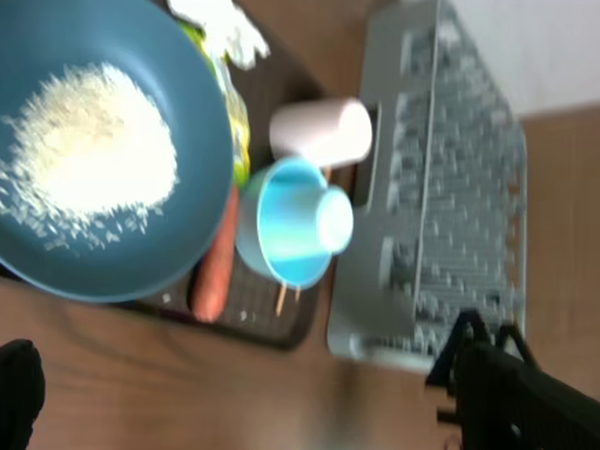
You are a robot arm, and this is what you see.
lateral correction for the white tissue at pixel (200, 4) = left
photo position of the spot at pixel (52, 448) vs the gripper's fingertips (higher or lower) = lower
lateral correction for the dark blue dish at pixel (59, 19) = left
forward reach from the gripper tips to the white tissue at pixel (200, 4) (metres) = 0.333
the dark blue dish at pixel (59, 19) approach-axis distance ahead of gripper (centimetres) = 24.9
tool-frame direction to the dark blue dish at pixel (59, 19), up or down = up
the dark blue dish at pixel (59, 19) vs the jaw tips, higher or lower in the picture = higher
